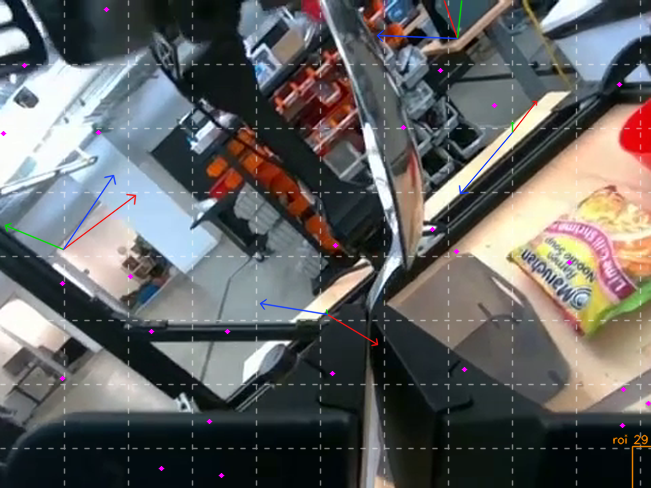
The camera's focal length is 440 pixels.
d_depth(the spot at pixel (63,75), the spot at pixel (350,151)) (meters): 1.83
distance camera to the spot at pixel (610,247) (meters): 0.36
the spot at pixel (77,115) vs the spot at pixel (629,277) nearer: spot at pixel (629,277)
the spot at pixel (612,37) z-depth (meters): 1.73
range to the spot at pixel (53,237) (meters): 4.85
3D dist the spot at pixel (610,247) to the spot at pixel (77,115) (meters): 5.33
